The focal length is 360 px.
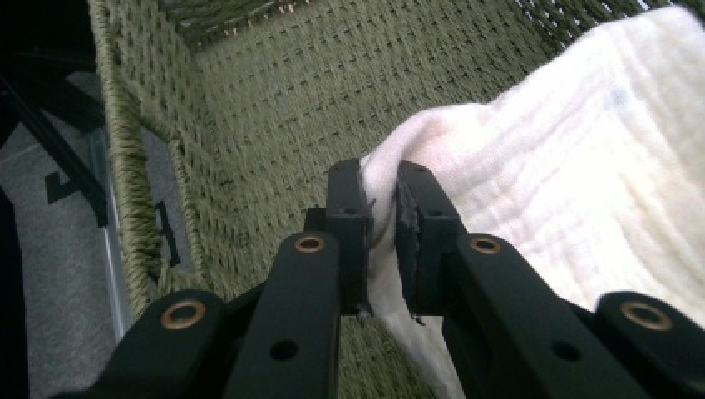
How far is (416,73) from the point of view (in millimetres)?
266

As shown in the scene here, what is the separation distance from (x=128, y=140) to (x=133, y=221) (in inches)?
1.58

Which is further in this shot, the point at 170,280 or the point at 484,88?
the point at 484,88

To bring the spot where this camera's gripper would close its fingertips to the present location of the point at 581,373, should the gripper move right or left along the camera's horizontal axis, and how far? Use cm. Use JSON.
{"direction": "right", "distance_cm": 2.1}

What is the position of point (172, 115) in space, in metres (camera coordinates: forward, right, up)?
(0.213, -0.107, 0.050)

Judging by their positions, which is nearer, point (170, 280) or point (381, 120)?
point (170, 280)

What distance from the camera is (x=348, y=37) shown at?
0.939 ft

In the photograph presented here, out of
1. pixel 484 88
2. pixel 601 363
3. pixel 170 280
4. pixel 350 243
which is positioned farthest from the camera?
pixel 484 88

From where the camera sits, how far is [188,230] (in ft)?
0.590

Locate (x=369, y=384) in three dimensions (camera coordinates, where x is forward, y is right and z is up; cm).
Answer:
(20.7, 1.0, -10.7)

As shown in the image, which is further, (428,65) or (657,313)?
(428,65)

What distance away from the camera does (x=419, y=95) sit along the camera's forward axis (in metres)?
0.260

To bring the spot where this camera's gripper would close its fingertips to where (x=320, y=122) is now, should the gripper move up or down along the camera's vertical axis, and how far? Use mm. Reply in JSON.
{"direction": "up", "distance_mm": 59}

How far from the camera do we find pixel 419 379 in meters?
0.203

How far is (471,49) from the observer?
0.265 meters

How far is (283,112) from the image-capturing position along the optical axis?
0.274 meters

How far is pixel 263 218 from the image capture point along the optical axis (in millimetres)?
250

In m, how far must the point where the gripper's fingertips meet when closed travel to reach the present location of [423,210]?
0.028

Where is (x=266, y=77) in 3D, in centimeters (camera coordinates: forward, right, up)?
(28.7, -6.8, 9.8)

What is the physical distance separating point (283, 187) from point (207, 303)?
195 mm

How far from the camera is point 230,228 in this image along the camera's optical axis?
23.4 centimetres

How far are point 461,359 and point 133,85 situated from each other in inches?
7.60

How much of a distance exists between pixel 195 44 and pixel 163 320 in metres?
0.306

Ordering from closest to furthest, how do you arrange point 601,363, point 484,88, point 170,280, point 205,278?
point 601,363 < point 170,280 < point 205,278 < point 484,88

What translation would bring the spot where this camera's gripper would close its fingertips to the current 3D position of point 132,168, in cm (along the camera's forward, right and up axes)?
(3.5, -10.0, 1.5)

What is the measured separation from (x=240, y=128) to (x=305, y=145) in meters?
0.056

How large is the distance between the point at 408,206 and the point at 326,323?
0.044m
